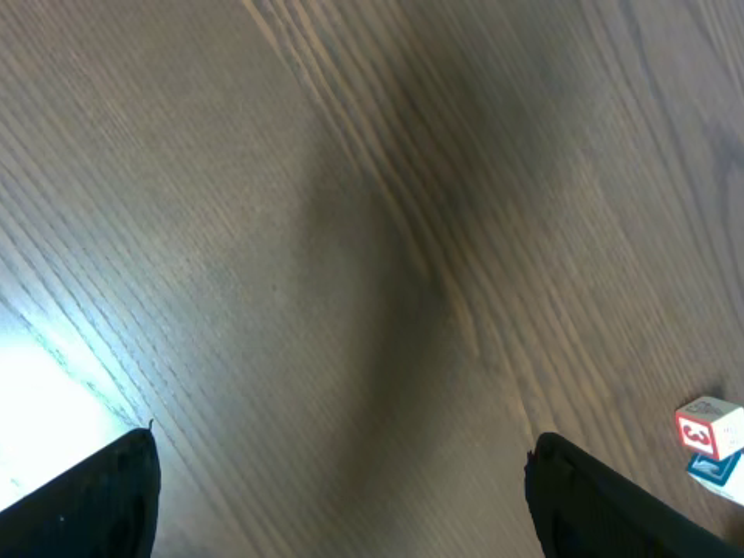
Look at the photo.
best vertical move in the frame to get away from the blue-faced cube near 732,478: up
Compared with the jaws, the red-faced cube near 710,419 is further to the right in the image.
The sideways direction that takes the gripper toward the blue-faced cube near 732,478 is right.
